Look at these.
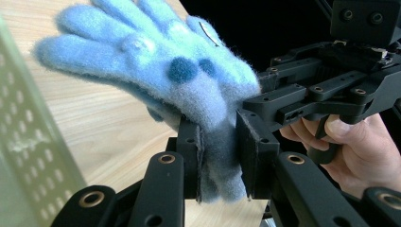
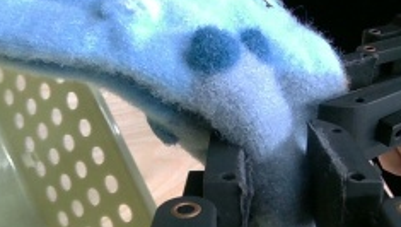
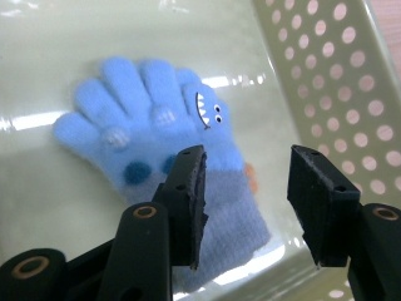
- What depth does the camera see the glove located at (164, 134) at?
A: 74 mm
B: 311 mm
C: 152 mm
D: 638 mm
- C
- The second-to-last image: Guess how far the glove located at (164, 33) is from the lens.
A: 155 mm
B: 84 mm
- B
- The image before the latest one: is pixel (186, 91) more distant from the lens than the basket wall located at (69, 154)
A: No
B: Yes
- A
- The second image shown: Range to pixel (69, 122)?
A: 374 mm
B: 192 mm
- B
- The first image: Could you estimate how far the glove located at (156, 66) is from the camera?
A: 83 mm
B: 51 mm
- A
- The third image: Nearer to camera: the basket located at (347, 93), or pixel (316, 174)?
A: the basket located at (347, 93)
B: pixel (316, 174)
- B
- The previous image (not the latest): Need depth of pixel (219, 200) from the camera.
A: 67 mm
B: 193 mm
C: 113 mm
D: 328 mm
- A
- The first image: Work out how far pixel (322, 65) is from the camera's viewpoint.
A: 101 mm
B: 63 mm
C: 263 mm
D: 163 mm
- D
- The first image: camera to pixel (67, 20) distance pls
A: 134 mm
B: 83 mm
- B
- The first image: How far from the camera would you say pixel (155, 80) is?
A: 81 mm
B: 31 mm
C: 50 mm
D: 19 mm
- A
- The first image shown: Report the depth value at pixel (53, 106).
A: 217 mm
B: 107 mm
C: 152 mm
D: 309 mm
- A
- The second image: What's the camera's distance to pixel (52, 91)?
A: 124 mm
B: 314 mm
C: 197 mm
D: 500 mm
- C
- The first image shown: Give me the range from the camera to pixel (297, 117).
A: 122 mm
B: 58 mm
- A
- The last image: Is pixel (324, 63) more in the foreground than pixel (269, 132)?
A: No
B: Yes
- B
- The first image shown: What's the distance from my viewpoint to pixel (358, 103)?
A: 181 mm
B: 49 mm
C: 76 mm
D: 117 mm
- D
